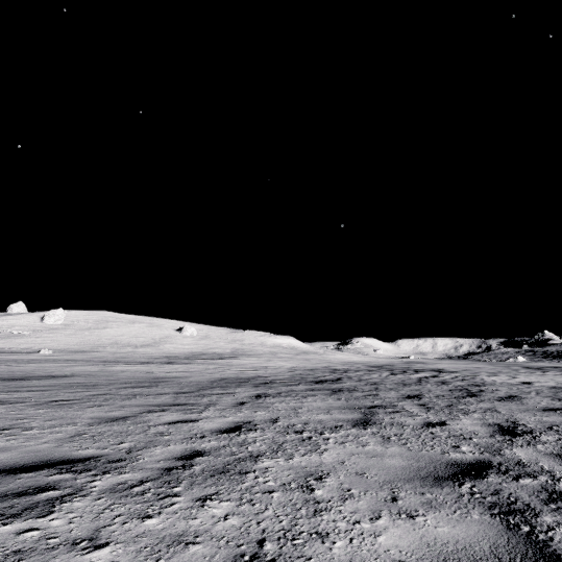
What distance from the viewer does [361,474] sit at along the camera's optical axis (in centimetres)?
302

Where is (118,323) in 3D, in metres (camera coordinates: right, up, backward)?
(-33.41, -9.19, -70.27)

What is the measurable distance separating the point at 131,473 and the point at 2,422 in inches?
148

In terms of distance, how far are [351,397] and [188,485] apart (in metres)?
6.71

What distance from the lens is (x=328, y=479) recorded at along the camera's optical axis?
9.55ft

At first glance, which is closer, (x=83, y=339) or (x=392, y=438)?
(x=392, y=438)

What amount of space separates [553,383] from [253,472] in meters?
16.9

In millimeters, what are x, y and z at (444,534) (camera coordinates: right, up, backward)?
(1008, -1564, -1987)

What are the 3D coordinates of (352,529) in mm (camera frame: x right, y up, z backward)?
(454, -1562, -2049)

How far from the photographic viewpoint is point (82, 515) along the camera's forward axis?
222 cm

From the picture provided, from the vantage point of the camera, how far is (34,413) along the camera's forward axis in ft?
20.1

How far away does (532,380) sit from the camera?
16131 millimetres

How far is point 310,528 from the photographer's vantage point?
2062 millimetres

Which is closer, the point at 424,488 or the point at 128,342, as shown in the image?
the point at 424,488

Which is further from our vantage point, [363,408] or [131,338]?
[131,338]

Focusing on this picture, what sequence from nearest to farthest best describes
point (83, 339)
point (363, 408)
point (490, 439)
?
point (490, 439)
point (363, 408)
point (83, 339)

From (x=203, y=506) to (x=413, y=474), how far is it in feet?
6.26

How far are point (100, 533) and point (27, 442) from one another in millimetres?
2949

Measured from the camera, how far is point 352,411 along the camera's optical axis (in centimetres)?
660

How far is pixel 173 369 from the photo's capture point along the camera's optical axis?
21.5m

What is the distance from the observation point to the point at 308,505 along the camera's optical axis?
239cm

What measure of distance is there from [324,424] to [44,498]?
378 centimetres

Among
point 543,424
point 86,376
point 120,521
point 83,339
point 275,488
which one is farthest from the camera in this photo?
point 83,339
